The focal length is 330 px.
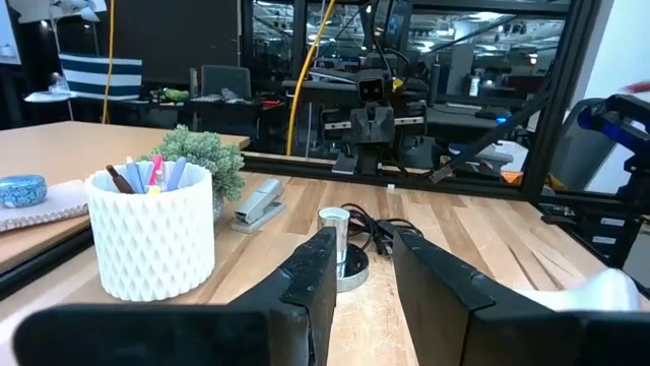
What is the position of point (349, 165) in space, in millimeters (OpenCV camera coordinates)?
(53, -52, 804)

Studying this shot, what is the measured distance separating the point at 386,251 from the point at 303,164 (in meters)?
0.406

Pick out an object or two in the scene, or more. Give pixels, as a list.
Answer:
- socket (341, 229)

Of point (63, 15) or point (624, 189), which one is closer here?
point (624, 189)

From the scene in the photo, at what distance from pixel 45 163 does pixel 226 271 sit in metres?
0.631

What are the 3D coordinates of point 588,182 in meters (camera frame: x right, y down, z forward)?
(0.919, -0.014, 1.149)

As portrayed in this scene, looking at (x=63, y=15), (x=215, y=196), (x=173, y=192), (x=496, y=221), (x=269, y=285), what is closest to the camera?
(x=269, y=285)

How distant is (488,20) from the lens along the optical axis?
3161mm

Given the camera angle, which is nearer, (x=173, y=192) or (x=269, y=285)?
(x=269, y=285)

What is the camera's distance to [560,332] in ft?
0.123

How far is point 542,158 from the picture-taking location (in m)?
0.687

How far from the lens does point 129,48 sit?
10.081 feet

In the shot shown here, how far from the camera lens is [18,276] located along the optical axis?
1.142 ft

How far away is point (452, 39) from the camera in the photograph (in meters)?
3.203

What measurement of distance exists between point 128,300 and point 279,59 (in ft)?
11.346

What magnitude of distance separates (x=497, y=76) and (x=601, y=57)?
2.191m

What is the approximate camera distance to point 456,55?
127.60 inches

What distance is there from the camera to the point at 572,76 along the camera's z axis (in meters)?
0.642
